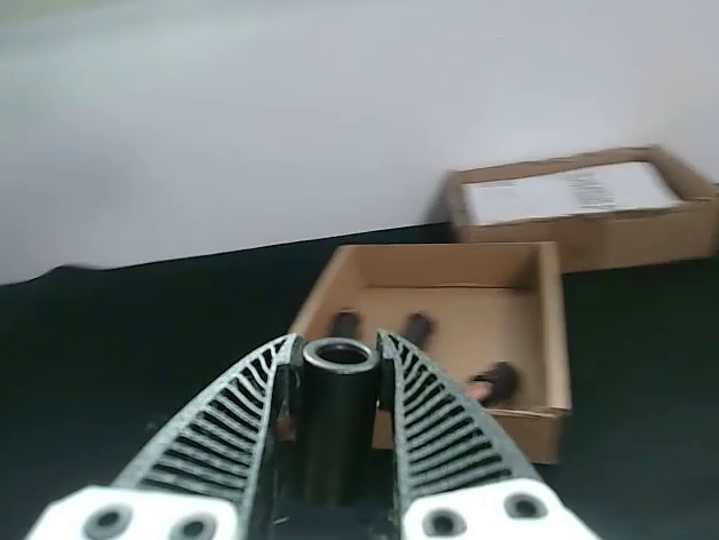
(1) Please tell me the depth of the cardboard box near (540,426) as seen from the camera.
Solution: 24.6 cm
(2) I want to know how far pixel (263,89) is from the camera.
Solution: 43.6 cm
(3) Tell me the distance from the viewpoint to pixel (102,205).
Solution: 50.1 cm
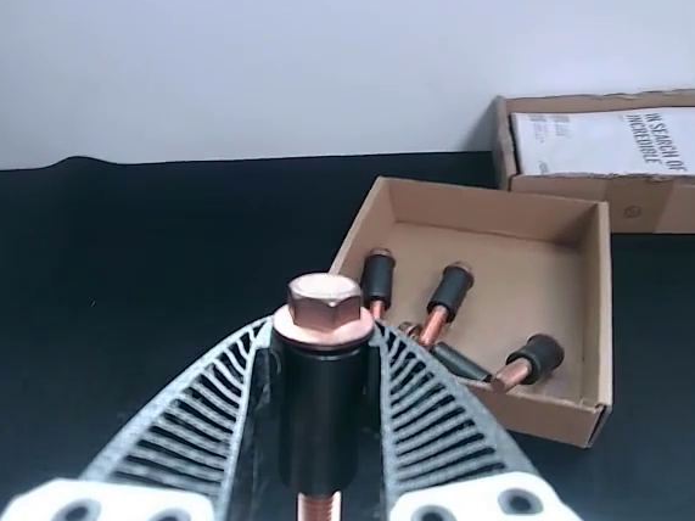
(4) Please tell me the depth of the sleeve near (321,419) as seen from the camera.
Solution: 12.4 cm
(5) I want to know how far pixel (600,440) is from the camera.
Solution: 28.2 cm
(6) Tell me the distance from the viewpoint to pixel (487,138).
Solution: 47.4 cm
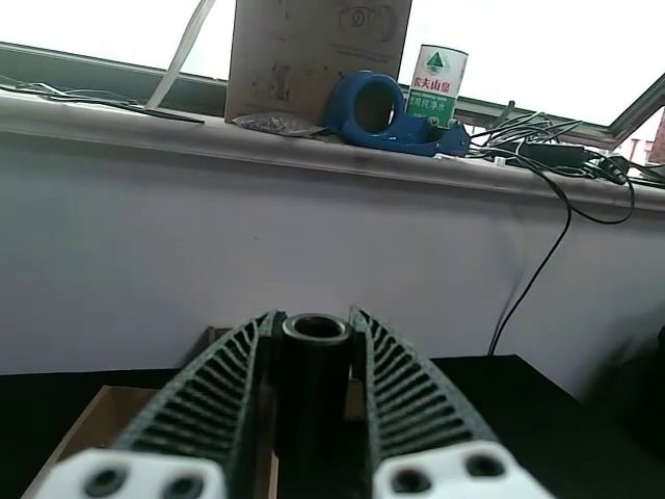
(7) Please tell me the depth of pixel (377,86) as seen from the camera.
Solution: 48.9 cm
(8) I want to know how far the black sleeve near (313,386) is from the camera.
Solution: 12.3 cm
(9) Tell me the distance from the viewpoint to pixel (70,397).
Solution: 45.3 cm
